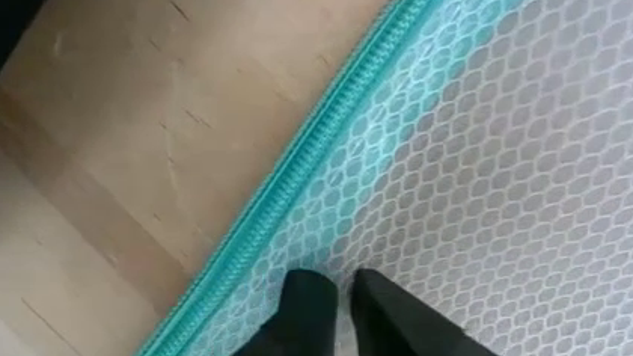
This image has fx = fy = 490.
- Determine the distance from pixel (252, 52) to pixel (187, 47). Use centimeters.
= 1.4
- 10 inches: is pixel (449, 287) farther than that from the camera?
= no
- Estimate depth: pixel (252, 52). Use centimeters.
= 10.5
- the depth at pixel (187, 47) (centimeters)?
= 10.4
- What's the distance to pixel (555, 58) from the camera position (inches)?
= 4.0
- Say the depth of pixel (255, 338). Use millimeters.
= 68
